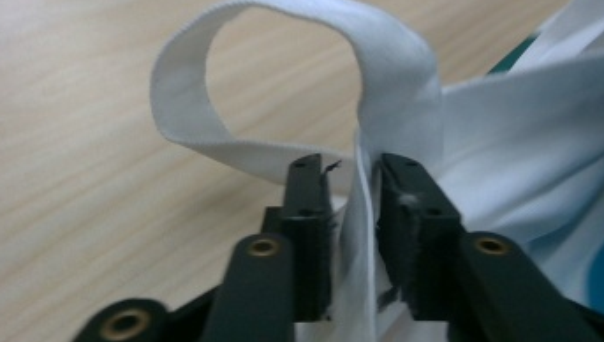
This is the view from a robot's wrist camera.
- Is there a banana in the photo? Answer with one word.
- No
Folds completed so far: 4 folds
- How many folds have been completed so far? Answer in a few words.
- 4 folds
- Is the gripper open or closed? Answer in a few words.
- Partly open, around the fabric
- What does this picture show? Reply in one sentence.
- A black two-fingered gripper is at a piece of white fabric with a looped strap, above a light wood-grain surface.
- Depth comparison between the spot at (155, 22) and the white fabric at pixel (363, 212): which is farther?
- The spot at (155, 22) is the more distant one.
